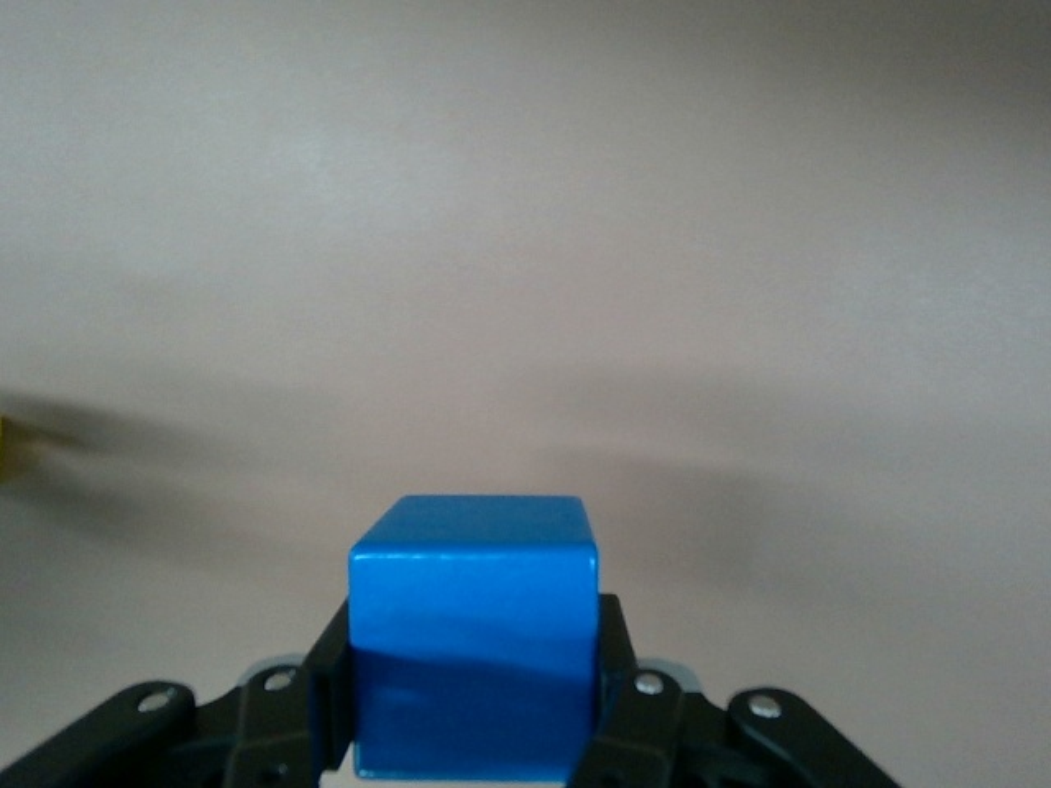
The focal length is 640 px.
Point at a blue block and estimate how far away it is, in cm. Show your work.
Location: (472, 586)
Opposite edges: (350, 638), (596, 638)
Size in the image = 596 - 350 = 246 px
Physical size ≈ 5.1 cm
Distance from the camera = focal length × physical size / size in the image = 640 × 5.1 / 246 = 13.3 cm
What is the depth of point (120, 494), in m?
0.413
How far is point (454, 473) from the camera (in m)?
0.398
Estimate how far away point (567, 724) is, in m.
0.129
